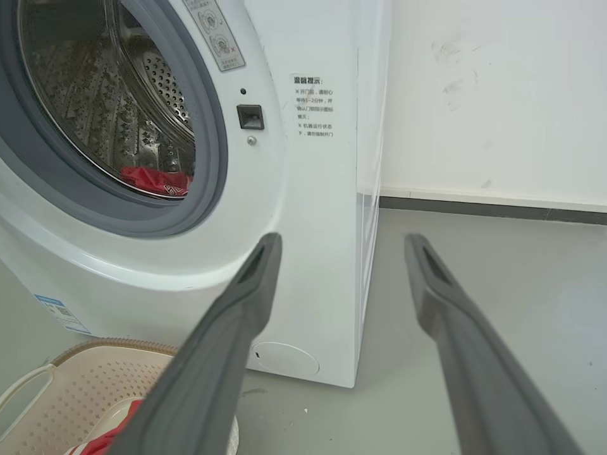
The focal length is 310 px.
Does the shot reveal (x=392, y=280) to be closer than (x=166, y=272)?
No

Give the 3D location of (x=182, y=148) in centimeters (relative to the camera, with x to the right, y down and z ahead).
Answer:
(-27.8, -18.5, 74.5)

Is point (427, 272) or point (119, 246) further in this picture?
point (119, 246)

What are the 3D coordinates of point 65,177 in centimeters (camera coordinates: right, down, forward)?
(-33.4, -7.0, 46.3)

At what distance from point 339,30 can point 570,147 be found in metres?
0.832

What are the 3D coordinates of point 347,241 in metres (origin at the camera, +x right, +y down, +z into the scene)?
(0.046, 0.014, 0.324)

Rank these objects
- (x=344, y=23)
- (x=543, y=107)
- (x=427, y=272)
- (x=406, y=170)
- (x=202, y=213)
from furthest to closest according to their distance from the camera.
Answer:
(x=406, y=170) > (x=543, y=107) > (x=202, y=213) > (x=344, y=23) > (x=427, y=272)

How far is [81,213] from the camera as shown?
451 mm

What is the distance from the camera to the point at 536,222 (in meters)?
0.847

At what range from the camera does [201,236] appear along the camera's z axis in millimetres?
412

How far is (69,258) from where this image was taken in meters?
0.498

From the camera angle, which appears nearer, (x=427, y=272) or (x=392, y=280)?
(x=427, y=272)

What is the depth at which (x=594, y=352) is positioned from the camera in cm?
53.1

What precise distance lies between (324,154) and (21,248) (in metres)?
0.530

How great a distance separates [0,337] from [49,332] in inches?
4.86

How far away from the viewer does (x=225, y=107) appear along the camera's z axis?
290 millimetres

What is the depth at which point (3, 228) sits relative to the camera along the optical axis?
493 millimetres

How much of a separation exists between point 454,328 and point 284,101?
0.222 metres

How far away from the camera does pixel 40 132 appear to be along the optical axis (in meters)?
0.459

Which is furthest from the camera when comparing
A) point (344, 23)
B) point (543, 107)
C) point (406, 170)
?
point (406, 170)

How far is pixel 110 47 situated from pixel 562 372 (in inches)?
42.57

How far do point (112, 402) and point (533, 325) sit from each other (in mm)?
820

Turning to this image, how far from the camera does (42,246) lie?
0.494 meters
